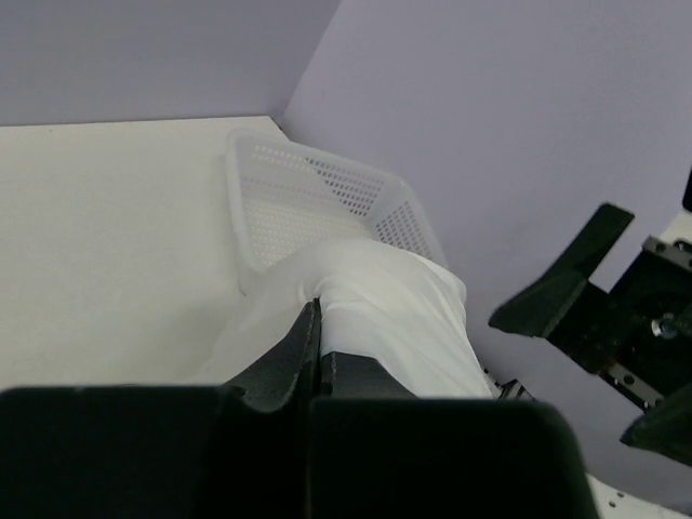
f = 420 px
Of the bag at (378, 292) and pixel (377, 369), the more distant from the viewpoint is the bag at (378, 292).
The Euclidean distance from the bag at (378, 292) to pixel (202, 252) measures 465 millimeters.
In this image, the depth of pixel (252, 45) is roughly 698 millimeters.
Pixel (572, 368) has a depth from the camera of 699 millimeters.
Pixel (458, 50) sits 654 millimeters from the camera.
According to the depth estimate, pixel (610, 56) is 543 millimeters from the camera.
